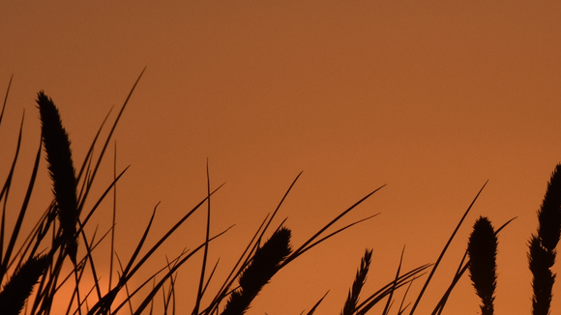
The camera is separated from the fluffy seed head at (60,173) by 41 in.
